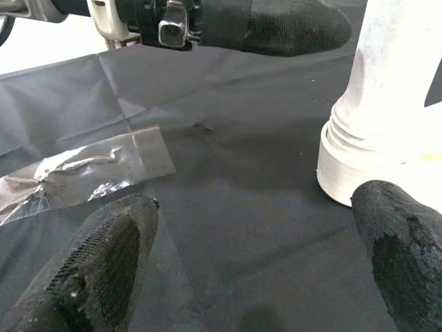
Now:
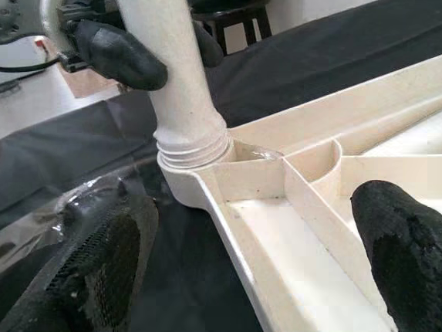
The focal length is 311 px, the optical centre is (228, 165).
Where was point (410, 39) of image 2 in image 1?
hidden
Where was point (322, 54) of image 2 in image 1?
hidden
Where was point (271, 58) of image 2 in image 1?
hidden
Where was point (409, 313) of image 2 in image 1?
on the gripper
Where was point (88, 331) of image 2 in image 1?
on the gripper
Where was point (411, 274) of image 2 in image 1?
on the gripper
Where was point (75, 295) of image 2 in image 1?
on the gripper
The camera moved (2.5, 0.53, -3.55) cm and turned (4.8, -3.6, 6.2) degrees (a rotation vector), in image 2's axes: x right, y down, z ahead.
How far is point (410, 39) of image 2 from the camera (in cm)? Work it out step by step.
In image 1: hidden, so can't triangulate
Depth: about 46.1 cm
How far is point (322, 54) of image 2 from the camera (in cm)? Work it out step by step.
In image 1: hidden, so can't triangulate
Depth: about 47.6 cm
